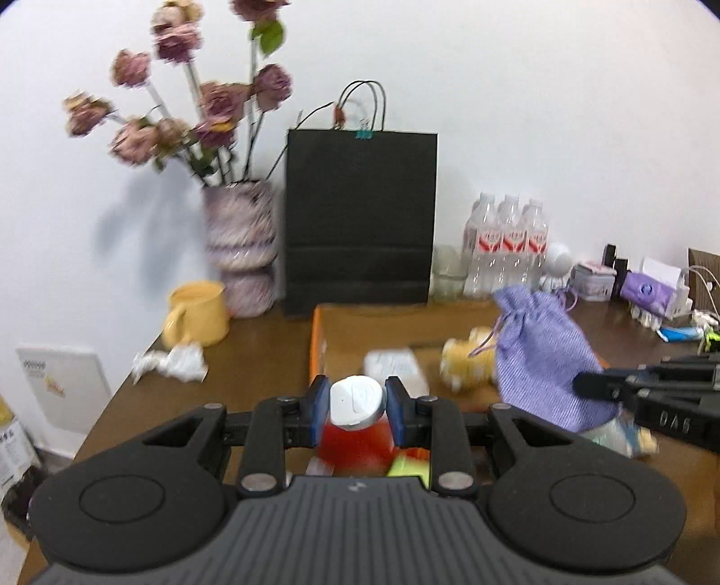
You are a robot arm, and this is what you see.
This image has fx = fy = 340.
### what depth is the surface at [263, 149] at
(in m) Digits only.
0.585

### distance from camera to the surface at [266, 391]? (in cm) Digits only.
39.5

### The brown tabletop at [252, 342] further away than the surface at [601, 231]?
no

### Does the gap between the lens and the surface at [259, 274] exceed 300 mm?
yes

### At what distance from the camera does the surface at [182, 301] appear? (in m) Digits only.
0.498

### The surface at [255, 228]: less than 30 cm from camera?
no

